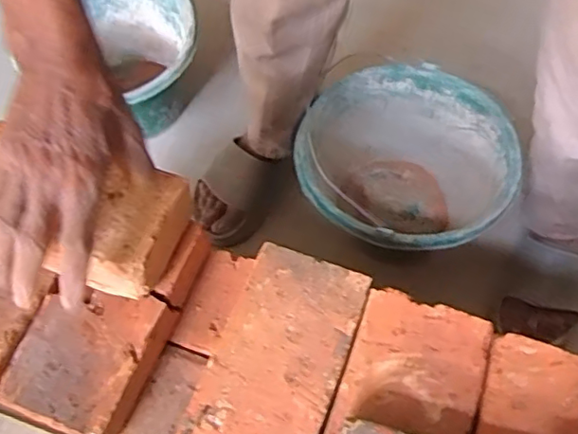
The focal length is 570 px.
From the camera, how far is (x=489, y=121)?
2.478ft

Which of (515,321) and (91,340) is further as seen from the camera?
(515,321)

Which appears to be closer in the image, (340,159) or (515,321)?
(515,321)

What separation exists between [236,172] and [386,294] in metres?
0.454

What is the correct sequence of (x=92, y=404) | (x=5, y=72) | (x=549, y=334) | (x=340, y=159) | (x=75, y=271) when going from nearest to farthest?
(x=75, y=271)
(x=92, y=404)
(x=549, y=334)
(x=340, y=159)
(x=5, y=72)

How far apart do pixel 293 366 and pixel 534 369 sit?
0.583 feet

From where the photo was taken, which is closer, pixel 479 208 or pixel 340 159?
pixel 479 208

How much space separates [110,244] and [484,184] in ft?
1.711

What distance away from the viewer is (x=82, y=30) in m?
0.372

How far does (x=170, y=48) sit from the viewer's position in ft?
3.288

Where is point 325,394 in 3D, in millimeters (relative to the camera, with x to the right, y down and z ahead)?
(28, 135, 433)

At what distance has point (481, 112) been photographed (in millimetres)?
761

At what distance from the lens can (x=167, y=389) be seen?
1.589 ft

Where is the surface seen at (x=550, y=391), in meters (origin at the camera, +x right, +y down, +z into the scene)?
(0.189, 0.126, 0.417)

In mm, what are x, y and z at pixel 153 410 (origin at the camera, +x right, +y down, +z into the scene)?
(-114, 163, 476)

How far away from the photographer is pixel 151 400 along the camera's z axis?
0.481 meters

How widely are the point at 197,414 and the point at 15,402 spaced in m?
0.144

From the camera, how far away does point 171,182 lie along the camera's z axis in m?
0.464

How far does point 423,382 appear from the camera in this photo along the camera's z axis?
1.401ft

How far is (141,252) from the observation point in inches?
17.05

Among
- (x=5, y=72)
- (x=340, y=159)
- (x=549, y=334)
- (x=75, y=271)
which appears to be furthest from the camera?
(x=5, y=72)

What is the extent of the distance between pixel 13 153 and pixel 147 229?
0.113 meters

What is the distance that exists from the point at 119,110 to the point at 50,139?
5.0cm
